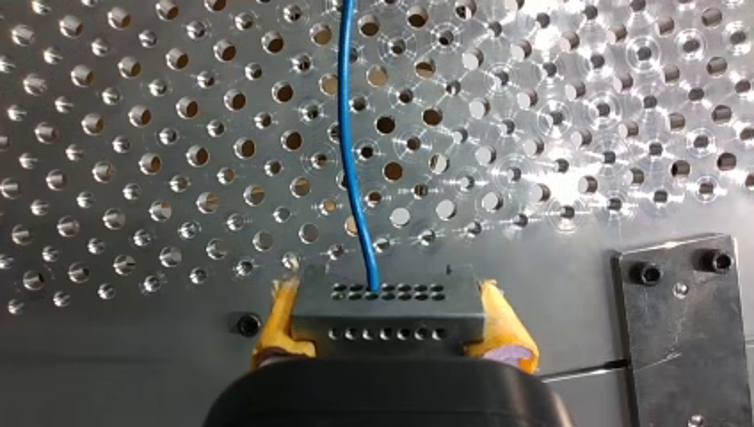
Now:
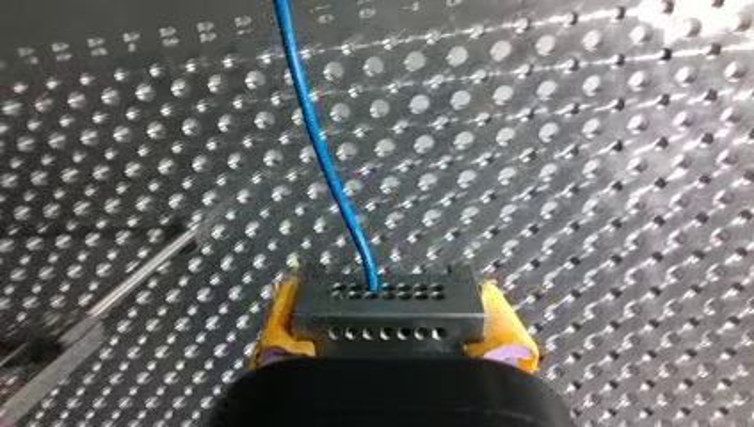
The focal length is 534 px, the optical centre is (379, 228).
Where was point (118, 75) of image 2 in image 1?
out of view
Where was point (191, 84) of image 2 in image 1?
out of view
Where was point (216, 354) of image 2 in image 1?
out of view
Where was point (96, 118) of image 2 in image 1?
out of view
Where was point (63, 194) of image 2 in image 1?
out of view
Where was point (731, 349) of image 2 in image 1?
out of view
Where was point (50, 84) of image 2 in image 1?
out of view
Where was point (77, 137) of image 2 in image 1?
out of view
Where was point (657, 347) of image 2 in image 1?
out of view
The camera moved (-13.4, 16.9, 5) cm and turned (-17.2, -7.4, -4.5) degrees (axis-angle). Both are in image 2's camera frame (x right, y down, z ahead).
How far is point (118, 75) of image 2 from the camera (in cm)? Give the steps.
Match in image 1: out of view, so can't triangulate
Depth by eye ≈ 27.6 cm
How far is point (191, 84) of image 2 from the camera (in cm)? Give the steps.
Match in image 1: out of view, so can't triangulate
Depth by eye ≈ 27.2 cm
